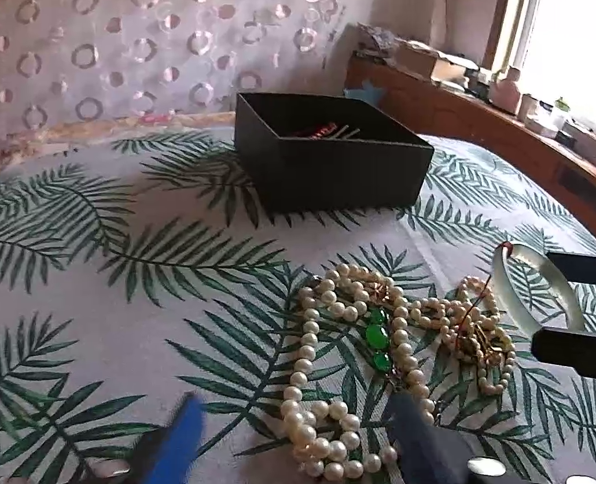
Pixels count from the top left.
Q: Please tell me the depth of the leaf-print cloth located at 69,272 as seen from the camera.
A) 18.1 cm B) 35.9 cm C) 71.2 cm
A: A)
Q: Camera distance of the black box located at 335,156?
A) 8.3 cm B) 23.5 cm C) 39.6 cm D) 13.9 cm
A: B)
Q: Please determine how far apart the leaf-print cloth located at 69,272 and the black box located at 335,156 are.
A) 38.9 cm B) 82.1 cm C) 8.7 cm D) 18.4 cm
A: D)
